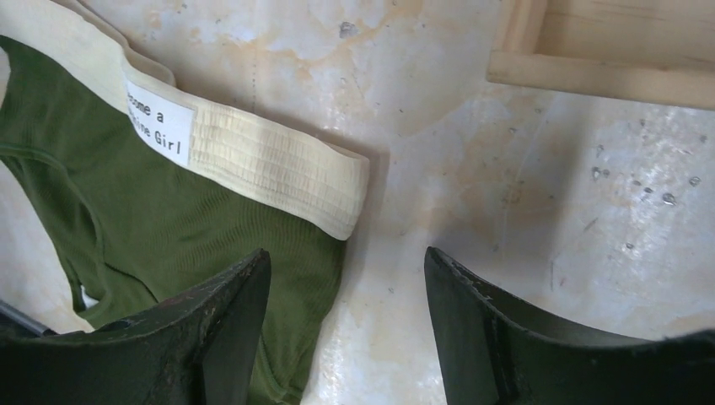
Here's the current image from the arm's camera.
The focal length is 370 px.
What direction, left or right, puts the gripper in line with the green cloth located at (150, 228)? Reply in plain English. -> My answer: left.
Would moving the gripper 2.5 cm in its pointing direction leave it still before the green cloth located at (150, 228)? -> Yes.
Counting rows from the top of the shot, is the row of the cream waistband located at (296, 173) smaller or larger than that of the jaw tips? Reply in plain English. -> The row number is smaller for the cream waistband located at (296, 173).
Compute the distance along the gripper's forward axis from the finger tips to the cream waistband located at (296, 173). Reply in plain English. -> Approx. 3.3 cm.
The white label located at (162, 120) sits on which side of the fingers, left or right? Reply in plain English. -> The white label located at (162, 120)? left.
